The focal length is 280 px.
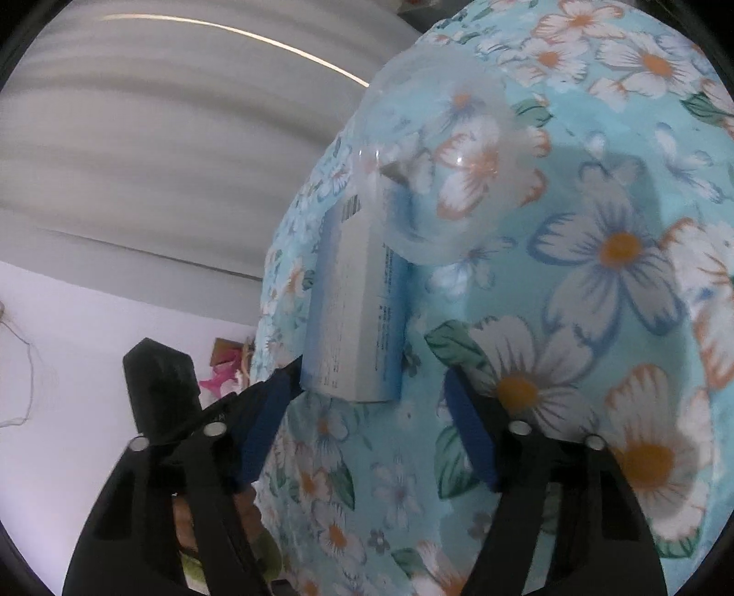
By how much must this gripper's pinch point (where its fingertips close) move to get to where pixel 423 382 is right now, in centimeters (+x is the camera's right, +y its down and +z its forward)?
(2.9, 0.3, 0.5)

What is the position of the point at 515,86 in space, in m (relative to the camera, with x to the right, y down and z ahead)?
(0.087, -0.123, 0.107)

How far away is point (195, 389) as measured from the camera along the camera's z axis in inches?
8.42

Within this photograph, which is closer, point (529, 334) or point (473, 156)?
point (529, 334)

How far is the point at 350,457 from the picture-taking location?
0.17m

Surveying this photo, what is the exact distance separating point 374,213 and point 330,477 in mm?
187

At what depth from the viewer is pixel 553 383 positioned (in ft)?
0.26

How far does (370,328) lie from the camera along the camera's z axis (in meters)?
0.15

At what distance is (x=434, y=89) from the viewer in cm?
16.9

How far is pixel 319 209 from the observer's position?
0.31m

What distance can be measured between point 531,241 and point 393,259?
79 millimetres

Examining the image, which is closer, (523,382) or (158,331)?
(523,382)

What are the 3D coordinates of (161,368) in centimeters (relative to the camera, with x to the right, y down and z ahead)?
(-16.2, 5.2, 18.2)

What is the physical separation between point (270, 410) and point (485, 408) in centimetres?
7.5

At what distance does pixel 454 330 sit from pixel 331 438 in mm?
128

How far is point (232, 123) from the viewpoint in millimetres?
769

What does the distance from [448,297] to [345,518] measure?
0.540ft

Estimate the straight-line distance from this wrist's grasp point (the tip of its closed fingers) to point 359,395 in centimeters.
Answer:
1.4

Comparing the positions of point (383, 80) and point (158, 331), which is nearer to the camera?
point (383, 80)

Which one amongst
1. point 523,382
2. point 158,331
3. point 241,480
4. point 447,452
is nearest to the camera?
point 241,480

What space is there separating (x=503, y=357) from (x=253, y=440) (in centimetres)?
9.4

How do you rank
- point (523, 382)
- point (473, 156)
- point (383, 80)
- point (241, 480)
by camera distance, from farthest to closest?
point (383, 80) > point (473, 156) > point (523, 382) > point (241, 480)

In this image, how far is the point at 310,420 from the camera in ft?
0.73

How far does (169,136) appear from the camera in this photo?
2.335 feet

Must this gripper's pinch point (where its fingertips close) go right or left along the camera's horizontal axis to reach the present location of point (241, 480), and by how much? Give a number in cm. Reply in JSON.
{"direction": "left", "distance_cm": 3.4}

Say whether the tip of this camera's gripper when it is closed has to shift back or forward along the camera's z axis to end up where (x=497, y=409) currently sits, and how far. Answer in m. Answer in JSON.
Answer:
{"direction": "back", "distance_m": 0.047}

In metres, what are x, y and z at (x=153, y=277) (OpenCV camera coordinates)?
(-0.952, -0.120, 1.027)
